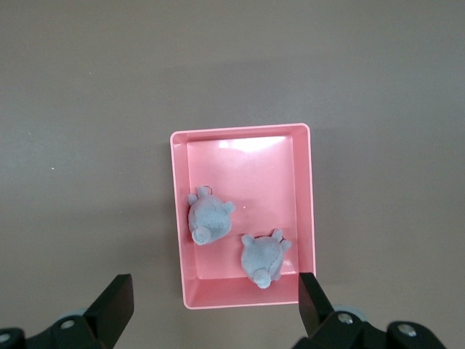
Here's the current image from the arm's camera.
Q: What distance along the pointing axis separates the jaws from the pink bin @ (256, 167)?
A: About 42.8 centimeters
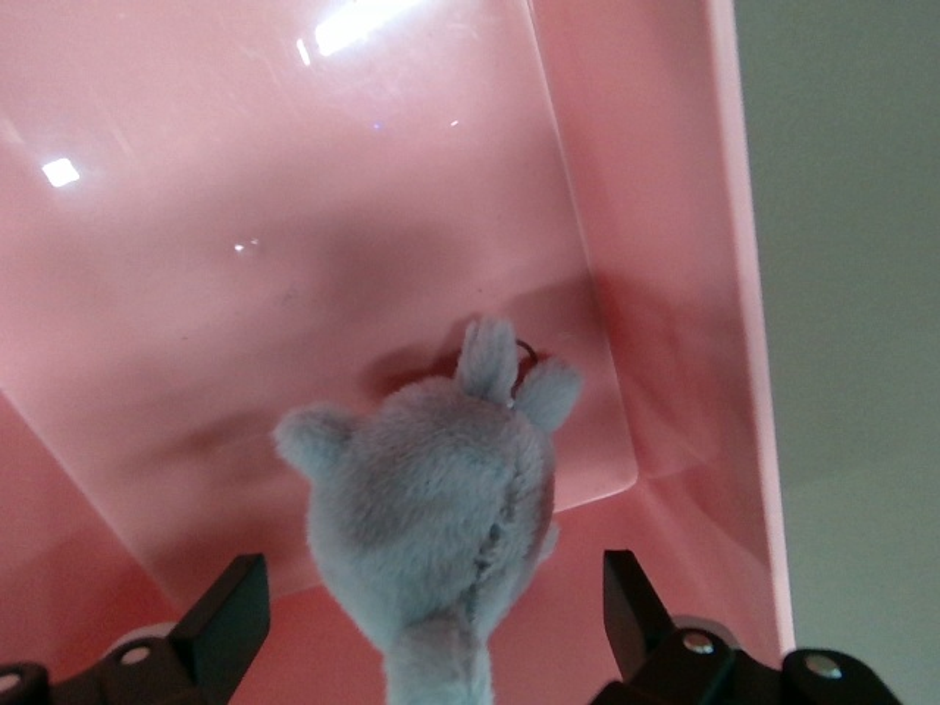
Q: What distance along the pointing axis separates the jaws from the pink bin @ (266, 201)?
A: About 3.5 centimeters
